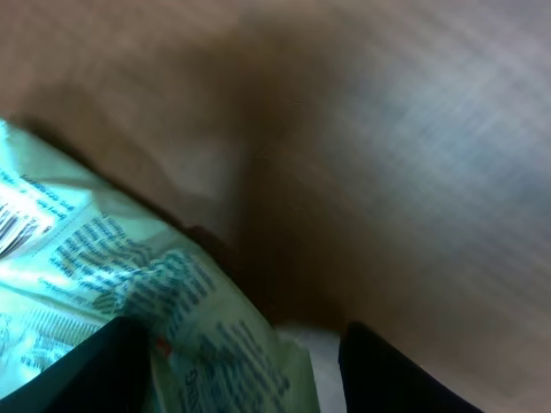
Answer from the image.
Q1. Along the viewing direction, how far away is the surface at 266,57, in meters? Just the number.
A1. 0.094

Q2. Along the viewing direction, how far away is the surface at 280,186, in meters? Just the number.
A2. 0.098

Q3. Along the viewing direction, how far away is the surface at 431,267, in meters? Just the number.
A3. 0.097

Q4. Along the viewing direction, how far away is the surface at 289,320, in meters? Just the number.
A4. 0.103

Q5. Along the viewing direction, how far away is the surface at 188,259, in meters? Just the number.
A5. 0.090

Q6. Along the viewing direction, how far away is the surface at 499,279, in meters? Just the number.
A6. 0.096

